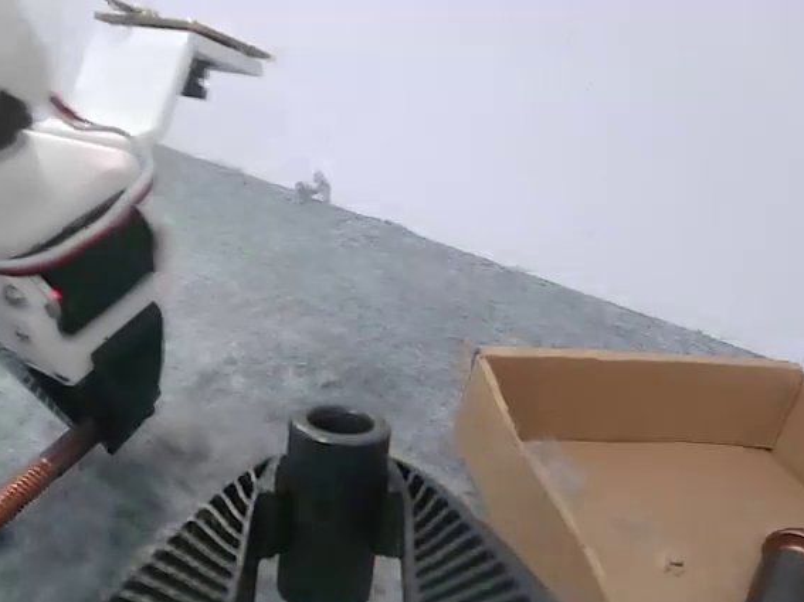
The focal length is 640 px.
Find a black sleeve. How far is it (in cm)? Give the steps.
Location: (333, 523)
Opposite edges: (277, 504), (389, 518)
Apparent size = sqrt((389 - 277)^2 + (518 - 504)^2) = 113 px
Physical size ≈ 2.0 cm
Depth = focal length * physical size / apparent size = 640 * 2.0 / 113 = 11.3 cm
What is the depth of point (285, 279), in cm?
36.2
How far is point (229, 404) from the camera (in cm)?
25.1
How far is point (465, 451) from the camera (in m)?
0.232
